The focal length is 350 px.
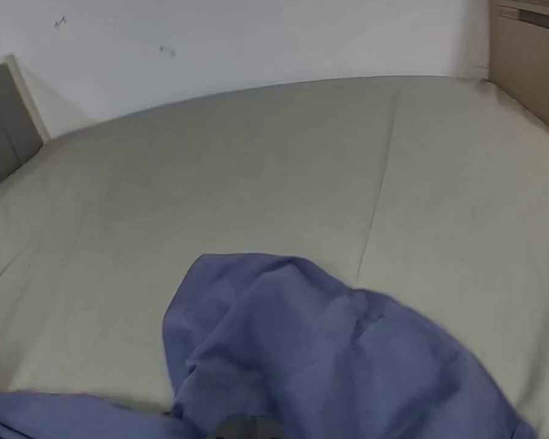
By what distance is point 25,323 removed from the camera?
0.311 metres

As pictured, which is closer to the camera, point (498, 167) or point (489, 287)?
point (489, 287)

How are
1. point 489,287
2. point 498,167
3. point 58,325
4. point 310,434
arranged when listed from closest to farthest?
point 310,434
point 489,287
point 58,325
point 498,167

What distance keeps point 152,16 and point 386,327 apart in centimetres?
104.0

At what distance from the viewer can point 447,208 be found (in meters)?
0.367

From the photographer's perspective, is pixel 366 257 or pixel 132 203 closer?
pixel 366 257

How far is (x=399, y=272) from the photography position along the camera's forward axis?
298mm

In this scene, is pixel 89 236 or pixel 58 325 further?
pixel 89 236

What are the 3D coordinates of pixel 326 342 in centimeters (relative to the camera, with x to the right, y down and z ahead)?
(3.7, 8.4, 22.6)

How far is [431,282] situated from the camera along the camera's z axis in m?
0.283

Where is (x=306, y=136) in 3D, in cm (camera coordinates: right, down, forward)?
(5.5, -14.1, 58.1)

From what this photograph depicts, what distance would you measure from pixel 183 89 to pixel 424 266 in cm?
93.9

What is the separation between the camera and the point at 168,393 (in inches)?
8.99

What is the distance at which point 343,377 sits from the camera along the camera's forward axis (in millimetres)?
207

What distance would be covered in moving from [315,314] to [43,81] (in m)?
1.286

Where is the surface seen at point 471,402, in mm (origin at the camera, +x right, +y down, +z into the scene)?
(123, 105, 169)

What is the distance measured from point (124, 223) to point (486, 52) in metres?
1.019

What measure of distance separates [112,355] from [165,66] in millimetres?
947

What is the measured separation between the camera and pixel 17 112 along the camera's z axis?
973 mm

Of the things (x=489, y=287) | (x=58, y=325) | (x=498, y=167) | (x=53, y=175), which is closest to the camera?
(x=489, y=287)

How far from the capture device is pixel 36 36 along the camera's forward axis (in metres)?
0.913

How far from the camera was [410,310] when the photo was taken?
0.246 metres

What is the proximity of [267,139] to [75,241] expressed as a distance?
353mm
